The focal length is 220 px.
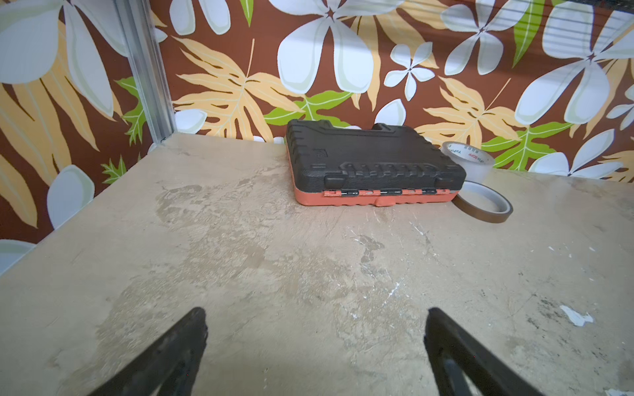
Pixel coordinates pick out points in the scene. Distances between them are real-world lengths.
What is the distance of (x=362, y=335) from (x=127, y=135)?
48.0 centimetres

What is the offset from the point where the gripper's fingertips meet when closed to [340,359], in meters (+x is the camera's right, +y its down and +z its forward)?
(0.021, 0.073, 0.086)

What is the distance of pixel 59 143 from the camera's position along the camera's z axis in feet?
0.929

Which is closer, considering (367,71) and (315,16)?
(315,16)

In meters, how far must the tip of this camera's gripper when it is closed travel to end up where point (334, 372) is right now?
0.111

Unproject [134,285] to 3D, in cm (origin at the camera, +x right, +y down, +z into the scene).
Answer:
(-16.7, 7.8, 20.5)

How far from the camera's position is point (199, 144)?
0.422 metres

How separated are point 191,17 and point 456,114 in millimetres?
545

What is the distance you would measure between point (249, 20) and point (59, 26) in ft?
0.810

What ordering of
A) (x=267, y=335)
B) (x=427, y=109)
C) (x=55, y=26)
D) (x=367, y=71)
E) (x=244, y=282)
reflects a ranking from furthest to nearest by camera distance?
(x=427, y=109)
(x=367, y=71)
(x=55, y=26)
(x=244, y=282)
(x=267, y=335)

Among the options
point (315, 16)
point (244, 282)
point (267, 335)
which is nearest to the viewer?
point (267, 335)

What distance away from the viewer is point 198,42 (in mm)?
404

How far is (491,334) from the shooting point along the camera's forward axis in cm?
21.1

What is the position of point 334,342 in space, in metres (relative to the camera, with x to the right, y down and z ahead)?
(0.016, 0.117, 0.189)

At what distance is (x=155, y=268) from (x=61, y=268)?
8.1 centimetres

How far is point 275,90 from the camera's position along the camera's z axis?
451 mm

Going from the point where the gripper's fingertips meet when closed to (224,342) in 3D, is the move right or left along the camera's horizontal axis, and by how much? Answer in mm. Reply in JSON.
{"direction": "left", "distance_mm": 73}

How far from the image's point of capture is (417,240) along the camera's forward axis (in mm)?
296

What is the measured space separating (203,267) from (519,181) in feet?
2.010

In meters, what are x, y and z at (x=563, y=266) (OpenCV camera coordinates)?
(0.328, 0.088, 0.292)

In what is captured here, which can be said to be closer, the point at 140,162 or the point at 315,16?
the point at 140,162

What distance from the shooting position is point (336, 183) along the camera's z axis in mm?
294

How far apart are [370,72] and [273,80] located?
7.57 inches

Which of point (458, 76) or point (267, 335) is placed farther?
point (458, 76)

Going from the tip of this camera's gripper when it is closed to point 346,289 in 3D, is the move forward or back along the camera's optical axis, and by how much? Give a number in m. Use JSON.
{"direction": "forward", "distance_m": 0.134}

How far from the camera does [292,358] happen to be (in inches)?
6.94

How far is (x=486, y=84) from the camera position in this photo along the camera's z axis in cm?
44.8
